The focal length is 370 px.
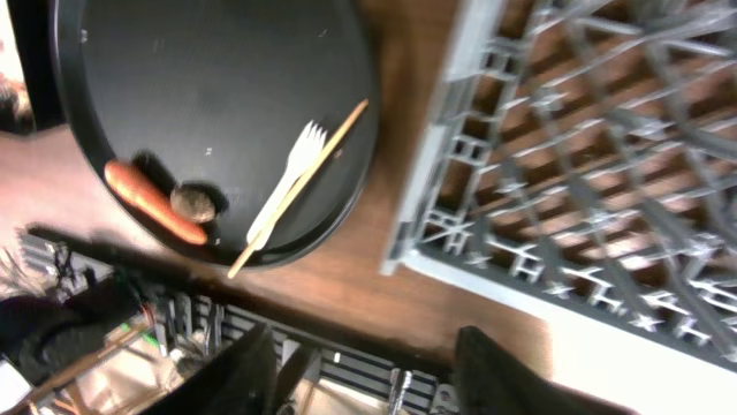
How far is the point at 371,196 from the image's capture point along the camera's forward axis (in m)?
0.358

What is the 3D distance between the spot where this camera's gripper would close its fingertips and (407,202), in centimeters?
15.2

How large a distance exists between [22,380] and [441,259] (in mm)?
398

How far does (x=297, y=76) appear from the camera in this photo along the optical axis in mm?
337

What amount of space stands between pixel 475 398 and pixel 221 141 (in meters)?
0.365

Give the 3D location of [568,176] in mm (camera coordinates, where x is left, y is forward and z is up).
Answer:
(-157, 288, 23)

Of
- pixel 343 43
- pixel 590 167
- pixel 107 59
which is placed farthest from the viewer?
pixel 107 59

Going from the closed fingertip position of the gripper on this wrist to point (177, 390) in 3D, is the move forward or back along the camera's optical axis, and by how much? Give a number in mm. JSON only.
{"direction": "back", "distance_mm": 35}

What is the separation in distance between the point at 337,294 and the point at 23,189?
471 millimetres

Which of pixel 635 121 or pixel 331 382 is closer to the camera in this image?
pixel 635 121

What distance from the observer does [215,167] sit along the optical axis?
0.398 m

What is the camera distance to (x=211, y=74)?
0.363 meters

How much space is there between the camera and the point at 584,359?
13.67 inches

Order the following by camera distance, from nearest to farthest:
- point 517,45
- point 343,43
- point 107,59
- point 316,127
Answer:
point 517,45 < point 343,43 < point 316,127 < point 107,59

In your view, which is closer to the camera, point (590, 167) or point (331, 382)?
point (590, 167)

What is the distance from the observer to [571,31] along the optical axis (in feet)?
0.844

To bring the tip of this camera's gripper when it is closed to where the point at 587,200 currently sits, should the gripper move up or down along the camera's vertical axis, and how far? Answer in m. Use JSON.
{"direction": "up", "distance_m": 0.039}

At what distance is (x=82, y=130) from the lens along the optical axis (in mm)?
421

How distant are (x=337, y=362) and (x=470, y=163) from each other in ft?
0.878

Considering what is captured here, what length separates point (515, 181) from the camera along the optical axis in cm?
30.4

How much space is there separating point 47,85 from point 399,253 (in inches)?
16.50

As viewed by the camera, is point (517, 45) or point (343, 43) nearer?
point (517, 45)

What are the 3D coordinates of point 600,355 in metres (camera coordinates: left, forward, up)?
(-0.217, 0.342, -0.137)

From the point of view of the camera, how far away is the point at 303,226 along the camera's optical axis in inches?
15.29

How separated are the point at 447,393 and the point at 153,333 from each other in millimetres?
369

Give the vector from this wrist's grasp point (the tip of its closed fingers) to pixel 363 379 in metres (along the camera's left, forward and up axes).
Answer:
(0.002, 0.320, -0.157)

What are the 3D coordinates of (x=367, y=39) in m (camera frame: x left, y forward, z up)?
(-0.002, 0.305, 0.137)
